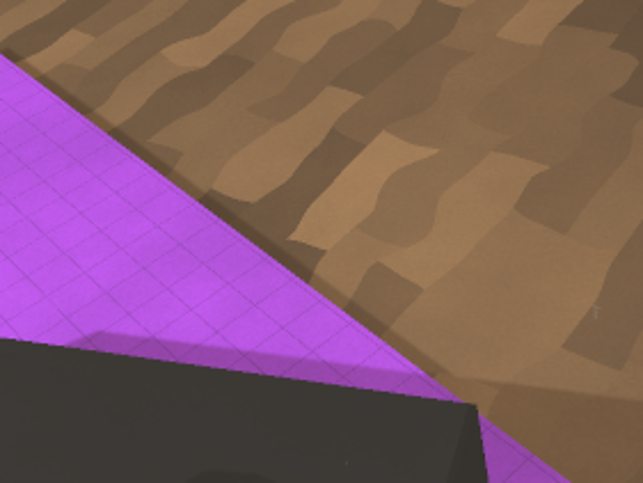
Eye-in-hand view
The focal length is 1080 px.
Operator: Tell me the distance from the camera to the surface at (467, 280). I need it in m. Roughly is fine. Tell me briefly.
Robot: The depth is 0.20 m.
Operator: How far is the surface at (454, 337) located from the surface at (40, 236), in m? Roughly is fine. Tell me briefly.
Robot: Straight line: 0.09 m.
Operator: What depth does the camera see the surface at (454, 337) at, in m? Roughly is fine. Tell me briefly.
Robot: Somewhere near 0.19 m.
Operator: How much is the distance from the surface at (193, 266) to the surface at (518, 246), in m? Roughly is fine. Tell me briefly.
Robot: Straight line: 0.06 m.
Operator: Estimate the distance between the camera and the surface at (193, 266). I need it in m. Roughly is fine. Tell me briefly.
Robot: Approximately 0.21 m.
Operator: Looking at this photo, is the surface at (518, 246) or the surface at (126, 193) farther from where the picture was taken? Tell me briefly.
Robot: The surface at (126, 193), by depth.
Operator: How far does the surface at (40, 236) lie from the point of view of this shot, in m? Roughly is fine. Tell me briefly.
Robot: That's 0.23 m.
